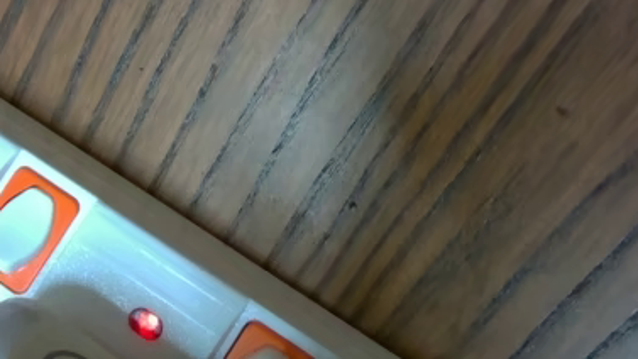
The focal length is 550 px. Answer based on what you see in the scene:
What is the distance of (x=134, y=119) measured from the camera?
118mm

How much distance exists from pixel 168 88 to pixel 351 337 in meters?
0.06

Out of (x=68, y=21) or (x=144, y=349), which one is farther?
(x=68, y=21)

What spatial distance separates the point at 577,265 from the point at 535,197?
0.049ft

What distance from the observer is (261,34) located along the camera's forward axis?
0.367ft

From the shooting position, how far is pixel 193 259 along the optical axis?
0.10 m

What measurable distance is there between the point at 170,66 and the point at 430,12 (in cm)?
5.3

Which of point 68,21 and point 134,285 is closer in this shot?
point 134,285

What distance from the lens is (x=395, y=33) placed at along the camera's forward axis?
0.11 meters

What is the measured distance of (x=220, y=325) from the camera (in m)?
0.10

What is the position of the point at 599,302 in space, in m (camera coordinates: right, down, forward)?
(0.052, 0.023, 0.108)

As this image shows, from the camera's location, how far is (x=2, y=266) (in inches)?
3.83

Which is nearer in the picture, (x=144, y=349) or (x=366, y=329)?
(x=144, y=349)

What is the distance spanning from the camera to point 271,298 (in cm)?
10.4

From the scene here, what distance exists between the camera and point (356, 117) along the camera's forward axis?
111 millimetres

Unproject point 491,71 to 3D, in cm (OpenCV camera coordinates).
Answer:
(3.1, -1.9, 10.7)

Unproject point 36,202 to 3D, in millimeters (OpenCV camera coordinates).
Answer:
(-54, 4, 100)

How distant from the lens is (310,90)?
112mm

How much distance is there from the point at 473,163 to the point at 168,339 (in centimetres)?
6.6

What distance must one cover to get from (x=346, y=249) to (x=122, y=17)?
6.8 centimetres
